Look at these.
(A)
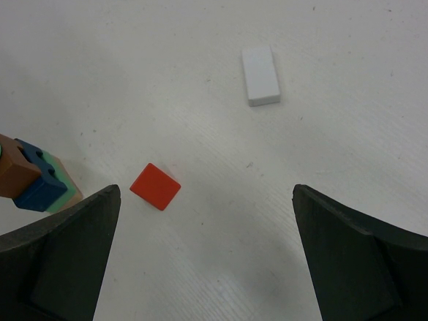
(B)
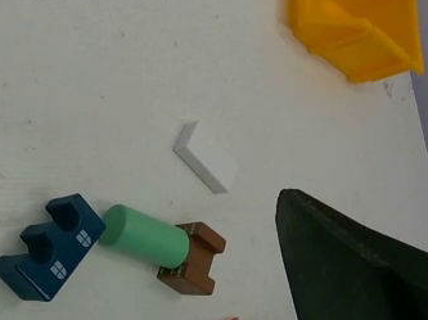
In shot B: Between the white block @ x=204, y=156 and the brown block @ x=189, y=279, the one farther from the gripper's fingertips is the white block.
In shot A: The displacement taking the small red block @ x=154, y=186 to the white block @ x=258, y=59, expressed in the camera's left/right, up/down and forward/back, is 9.8cm right, 12.3cm up and 2.9cm forward.
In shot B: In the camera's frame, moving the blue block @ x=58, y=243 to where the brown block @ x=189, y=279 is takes 7.9cm right, 3.8cm down and 6.4cm forward.
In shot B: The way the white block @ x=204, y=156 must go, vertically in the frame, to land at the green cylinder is down.
